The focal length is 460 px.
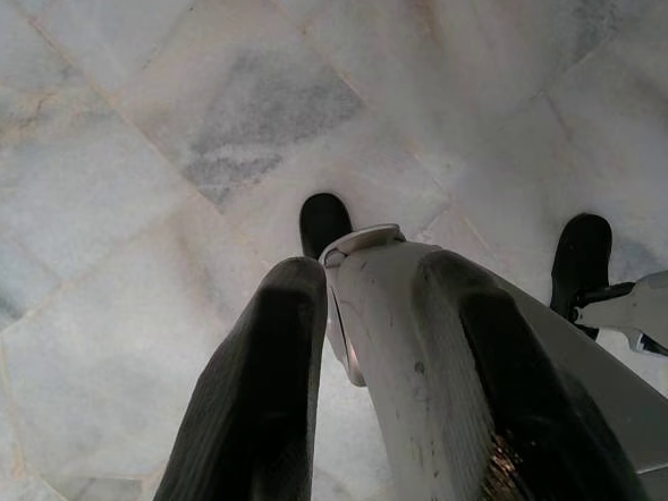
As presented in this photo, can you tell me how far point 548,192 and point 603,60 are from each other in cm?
19.5

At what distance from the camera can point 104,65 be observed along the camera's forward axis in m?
0.615

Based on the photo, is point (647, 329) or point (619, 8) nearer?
point (647, 329)

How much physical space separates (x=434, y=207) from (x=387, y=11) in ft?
0.899

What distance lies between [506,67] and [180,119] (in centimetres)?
45.1

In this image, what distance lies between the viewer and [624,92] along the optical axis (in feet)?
2.075

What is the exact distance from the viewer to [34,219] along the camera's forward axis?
63.9cm

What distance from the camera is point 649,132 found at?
63.8 cm

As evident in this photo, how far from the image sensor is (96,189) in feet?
2.082

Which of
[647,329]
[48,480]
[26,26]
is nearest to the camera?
[647,329]

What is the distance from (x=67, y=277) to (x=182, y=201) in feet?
0.645

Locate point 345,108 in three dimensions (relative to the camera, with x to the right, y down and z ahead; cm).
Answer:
(1.5, -19.4, 62.6)

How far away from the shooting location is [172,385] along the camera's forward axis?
0.670 m

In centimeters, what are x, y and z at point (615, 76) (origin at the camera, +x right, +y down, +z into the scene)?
(39.0, -24.2, 63.1)

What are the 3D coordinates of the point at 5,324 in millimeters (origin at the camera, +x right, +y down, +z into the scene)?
(-467, 106, 656)

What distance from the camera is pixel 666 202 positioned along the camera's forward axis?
64.9 cm

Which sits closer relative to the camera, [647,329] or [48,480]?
[647,329]

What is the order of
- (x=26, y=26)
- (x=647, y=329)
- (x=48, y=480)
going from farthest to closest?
(x=48, y=480), (x=26, y=26), (x=647, y=329)

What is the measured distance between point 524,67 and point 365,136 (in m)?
0.239

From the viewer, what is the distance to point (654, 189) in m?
0.647

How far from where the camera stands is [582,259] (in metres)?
0.616

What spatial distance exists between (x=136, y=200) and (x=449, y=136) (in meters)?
0.441

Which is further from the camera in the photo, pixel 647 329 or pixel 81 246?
pixel 81 246
